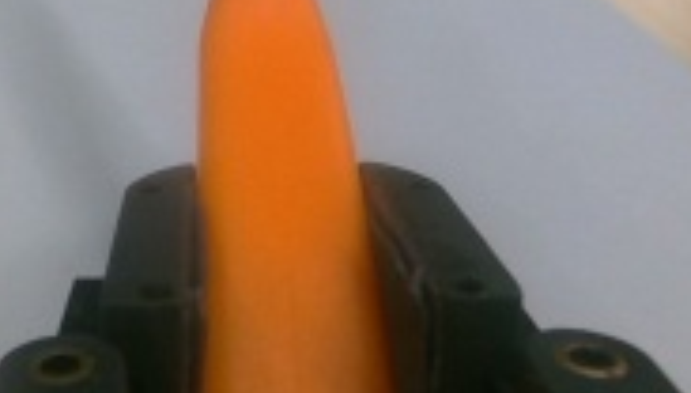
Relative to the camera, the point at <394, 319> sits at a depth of 87 millimetres.
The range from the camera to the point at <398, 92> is 249 millimetres.
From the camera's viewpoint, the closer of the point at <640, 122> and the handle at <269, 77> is the handle at <269, 77>.
